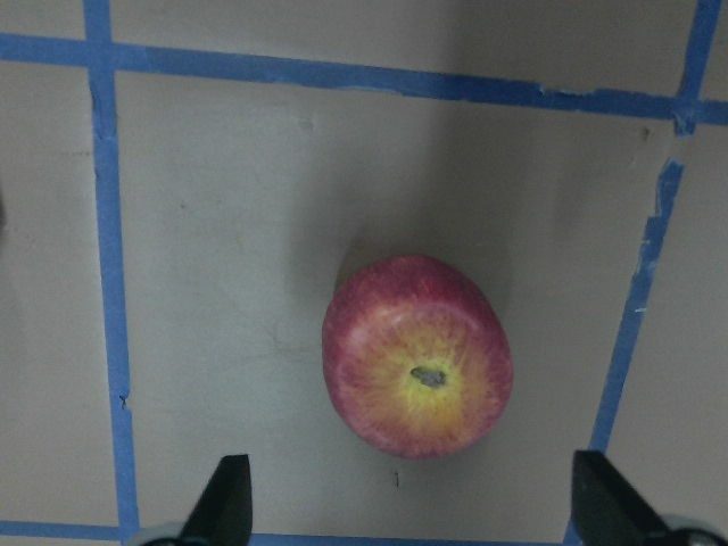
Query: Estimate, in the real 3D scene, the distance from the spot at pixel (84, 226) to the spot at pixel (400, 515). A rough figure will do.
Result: 21 cm
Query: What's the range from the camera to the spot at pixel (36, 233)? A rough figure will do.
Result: 23 cm
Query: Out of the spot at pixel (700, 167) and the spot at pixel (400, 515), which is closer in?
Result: the spot at pixel (700, 167)
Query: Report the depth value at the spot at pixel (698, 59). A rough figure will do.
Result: 21 cm
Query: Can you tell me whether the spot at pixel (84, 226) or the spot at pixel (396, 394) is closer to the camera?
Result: the spot at pixel (396, 394)
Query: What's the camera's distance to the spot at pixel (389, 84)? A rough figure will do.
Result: 21 cm
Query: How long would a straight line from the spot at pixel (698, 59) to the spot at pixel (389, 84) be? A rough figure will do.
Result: 13 cm
